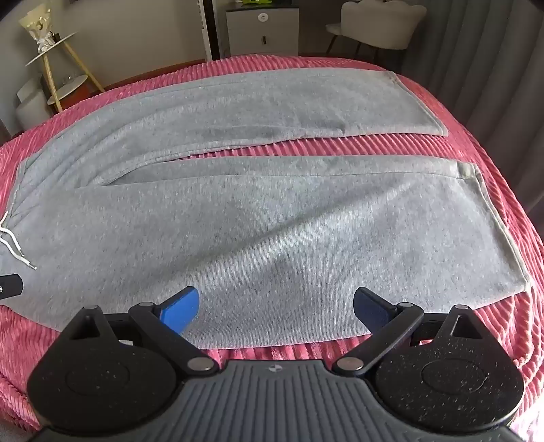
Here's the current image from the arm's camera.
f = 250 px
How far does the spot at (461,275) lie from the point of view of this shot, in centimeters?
Approximately 25 centimeters.

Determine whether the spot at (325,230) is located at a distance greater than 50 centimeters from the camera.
no

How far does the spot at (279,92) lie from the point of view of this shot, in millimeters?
433 millimeters or so.

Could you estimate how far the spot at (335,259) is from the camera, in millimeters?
About 260 millimeters.

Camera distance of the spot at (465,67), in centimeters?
The spot at (465,67) sits about 82 centimeters away.

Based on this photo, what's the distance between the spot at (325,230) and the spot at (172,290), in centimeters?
approx 17 centimeters

